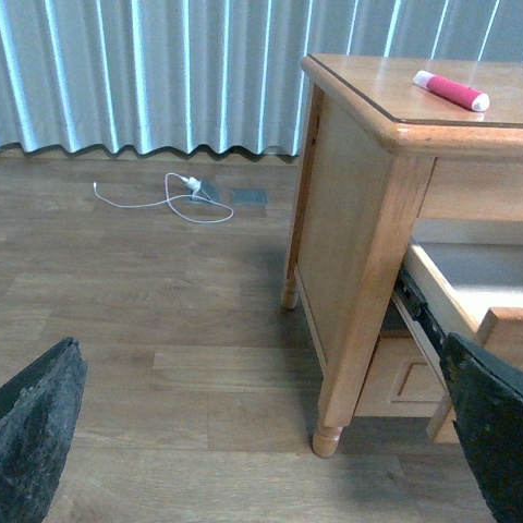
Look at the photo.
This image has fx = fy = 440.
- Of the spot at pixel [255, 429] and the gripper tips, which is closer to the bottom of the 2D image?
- The spot at pixel [255, 429].
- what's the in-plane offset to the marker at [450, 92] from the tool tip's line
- 0.223 m to the right, 0.007 m up.
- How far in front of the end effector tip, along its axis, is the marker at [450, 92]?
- 0.375 m.
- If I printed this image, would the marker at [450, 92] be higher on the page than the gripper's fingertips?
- Yes.
